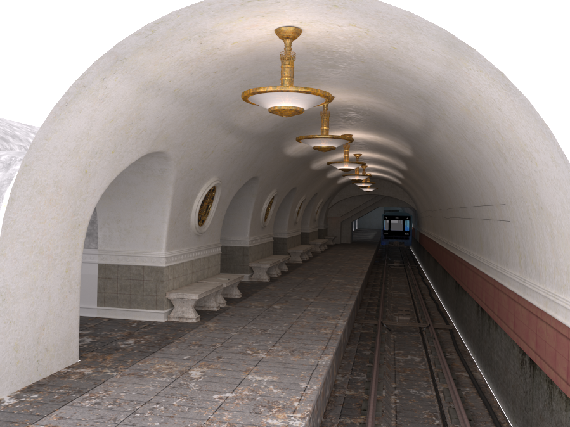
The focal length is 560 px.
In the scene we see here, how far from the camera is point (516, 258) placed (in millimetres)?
7691

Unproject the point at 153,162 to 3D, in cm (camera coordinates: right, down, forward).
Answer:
(-213, -82, 904)

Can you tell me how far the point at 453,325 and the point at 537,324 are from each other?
9.10 metres

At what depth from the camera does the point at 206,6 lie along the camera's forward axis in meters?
5.33

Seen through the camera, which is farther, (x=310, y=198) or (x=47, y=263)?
(x=310, y=198)

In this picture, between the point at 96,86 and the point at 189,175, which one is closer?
the point at 96,86

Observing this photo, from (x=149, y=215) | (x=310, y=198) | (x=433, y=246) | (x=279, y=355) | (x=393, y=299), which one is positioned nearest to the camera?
(x=279, y=355)

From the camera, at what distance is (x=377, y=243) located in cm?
3683

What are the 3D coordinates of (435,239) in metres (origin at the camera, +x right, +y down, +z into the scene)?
(5.74, 0.98, 21.62)

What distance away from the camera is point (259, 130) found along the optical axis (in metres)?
11.1

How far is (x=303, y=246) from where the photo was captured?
2412 centimetres

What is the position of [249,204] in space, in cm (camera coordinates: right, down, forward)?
(-99, -24, 1560)

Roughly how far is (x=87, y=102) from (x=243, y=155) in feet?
20.2

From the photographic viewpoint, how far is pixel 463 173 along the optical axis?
9.99 m

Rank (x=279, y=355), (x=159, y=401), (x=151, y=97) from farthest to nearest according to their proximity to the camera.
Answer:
(x=279, y=355)
(x=151, y=97)
(x=159, y=401)

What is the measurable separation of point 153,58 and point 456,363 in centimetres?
878

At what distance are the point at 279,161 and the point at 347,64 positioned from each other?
7574 millimetres

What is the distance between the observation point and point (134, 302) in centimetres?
997

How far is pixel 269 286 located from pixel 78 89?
9965 millimetres

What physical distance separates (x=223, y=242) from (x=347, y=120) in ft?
18.2

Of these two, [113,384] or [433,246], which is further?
[433,246]

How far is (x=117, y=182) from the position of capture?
31.6 feet

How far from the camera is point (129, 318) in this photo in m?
9.97
